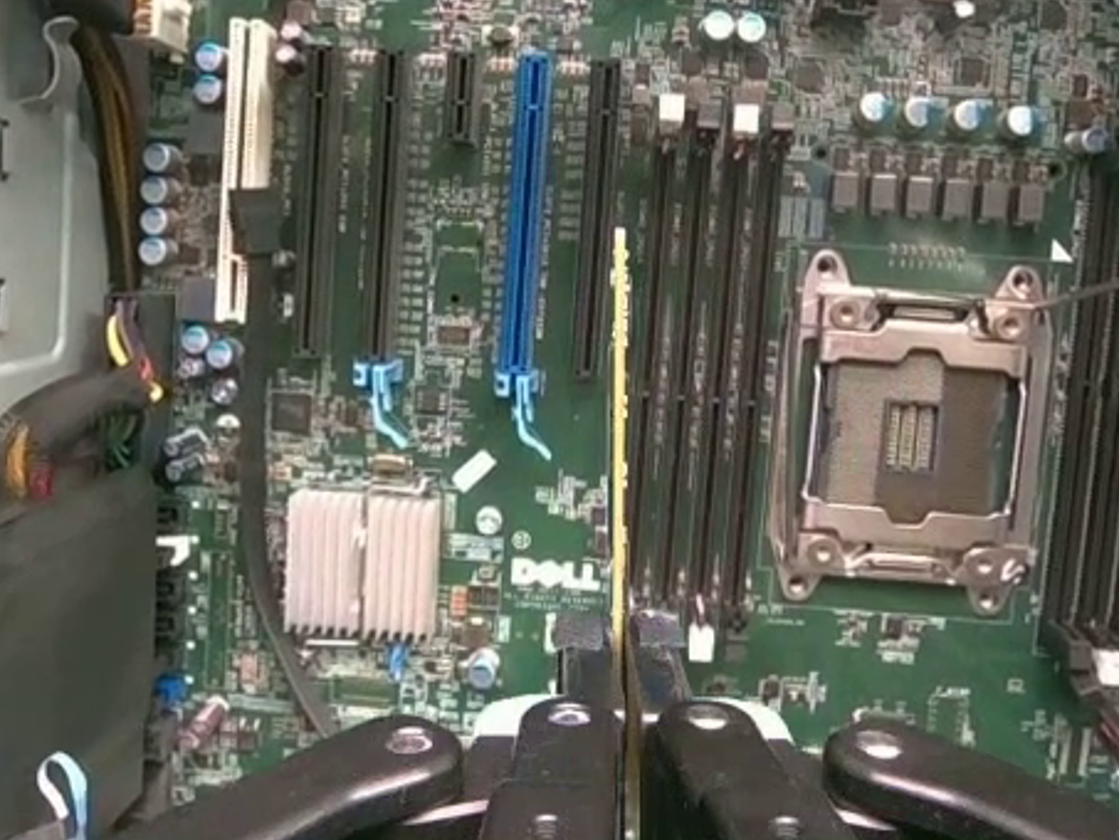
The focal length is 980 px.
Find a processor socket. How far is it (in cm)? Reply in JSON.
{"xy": [910, 391], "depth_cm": 28.2}
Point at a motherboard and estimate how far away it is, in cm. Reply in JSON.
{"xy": [922, 490], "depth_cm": 28.3}
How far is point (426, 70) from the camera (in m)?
0.285
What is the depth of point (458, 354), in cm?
29.1
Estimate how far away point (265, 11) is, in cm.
28.6
